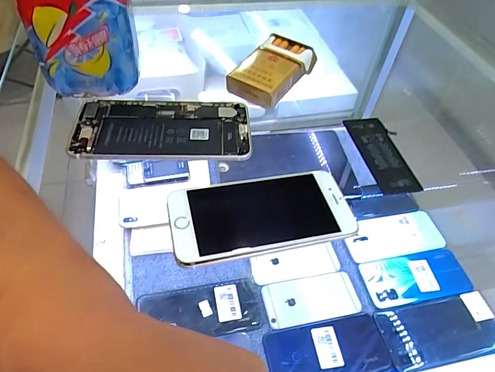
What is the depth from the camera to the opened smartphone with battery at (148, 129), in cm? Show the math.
Opposite edges: (73, 129), (250, 130)
Physical size across the line of sight ≈ 16.1 cm
Apparent size = sqrt((250 - 73)^2 + (130 - 129)^2) = 177 px
Focal length ≈ 380 px
Distance = focal length * physical size / apparent size = 380 * 16.1 / 177 = 34.6 cm
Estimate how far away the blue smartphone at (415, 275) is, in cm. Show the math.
Opposite edges: (366, 287), (462, 268)
Physical size across the line of sight ≈ 14.9 cm
Apparent size = sqrt((462 - 366)^2 + (287 - 268)^2) = 98 px
Distance = focal length * physical size / apparent size = 380 * 14.9 / 98 = 57.8 cm
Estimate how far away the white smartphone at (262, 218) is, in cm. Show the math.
Opposite edges: (170, 232), (348, 204)
Physical size across the line of sight ≈ 13.4 cm
Apparent size = sqrt((348 - 170)^2 + (232 - 204)^2) = 180 px
Distance = focal length * physical size / apparent size = 380 * 13.4 / 180 = 28.3 cm
